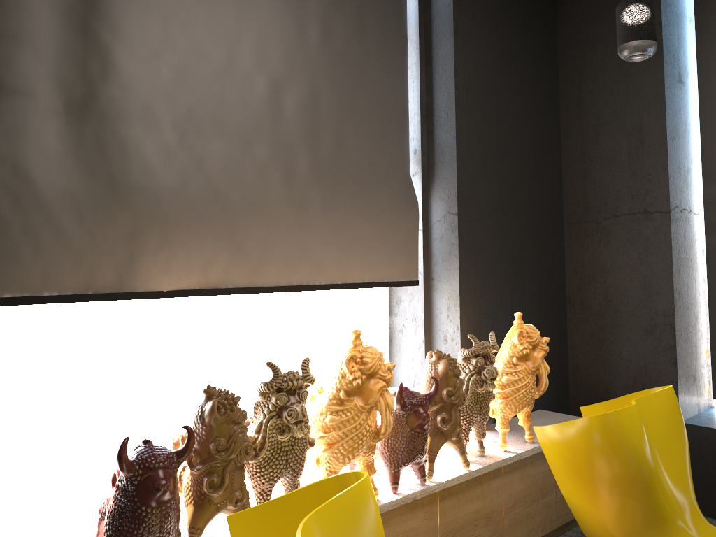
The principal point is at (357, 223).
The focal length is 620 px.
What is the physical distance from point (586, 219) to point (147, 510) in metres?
3.20

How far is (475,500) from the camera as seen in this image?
273cm

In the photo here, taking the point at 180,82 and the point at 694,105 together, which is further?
the point at 694,105

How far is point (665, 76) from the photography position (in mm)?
3671

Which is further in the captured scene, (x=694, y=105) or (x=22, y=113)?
(x=694, y=105)

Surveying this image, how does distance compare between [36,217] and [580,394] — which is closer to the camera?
[36,217]

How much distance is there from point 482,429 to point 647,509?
78 cm

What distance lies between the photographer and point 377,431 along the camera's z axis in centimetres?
229

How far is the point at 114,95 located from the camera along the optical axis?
235cm

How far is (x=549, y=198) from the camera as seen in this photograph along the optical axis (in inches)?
158

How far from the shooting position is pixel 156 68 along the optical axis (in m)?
2.48

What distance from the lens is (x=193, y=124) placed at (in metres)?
2.58

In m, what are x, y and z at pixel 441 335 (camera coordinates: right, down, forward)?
(0.46, 0.62, 3.43)

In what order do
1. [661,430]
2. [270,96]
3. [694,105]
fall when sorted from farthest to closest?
[694,105]
[270,96]
[661,430]

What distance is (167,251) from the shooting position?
8.07ft

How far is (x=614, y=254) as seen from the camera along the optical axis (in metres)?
3.85

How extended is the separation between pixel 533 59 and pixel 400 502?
2840mm

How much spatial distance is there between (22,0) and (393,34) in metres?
1.89

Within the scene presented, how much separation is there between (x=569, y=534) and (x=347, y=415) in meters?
1.79

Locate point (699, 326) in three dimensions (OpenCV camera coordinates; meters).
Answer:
(2.10, 0.64, 3.81)

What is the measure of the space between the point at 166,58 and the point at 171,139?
331 millimetres

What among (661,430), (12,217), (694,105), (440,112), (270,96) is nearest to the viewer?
(12,217)

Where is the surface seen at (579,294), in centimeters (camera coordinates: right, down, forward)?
(144, 46, 402)
